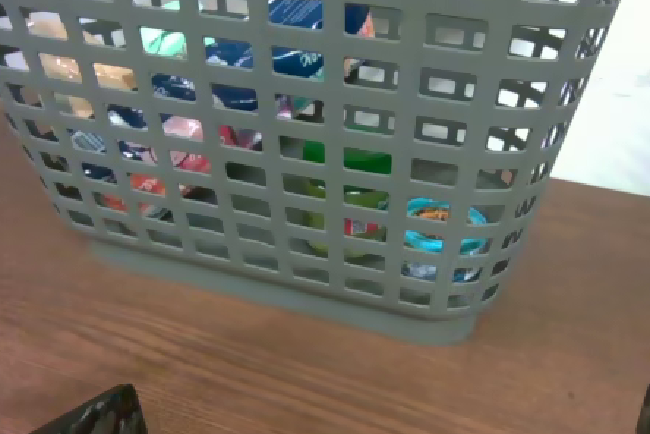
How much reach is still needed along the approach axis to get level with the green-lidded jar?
Close to 182 mm.
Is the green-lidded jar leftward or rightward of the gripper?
Left, that's it.
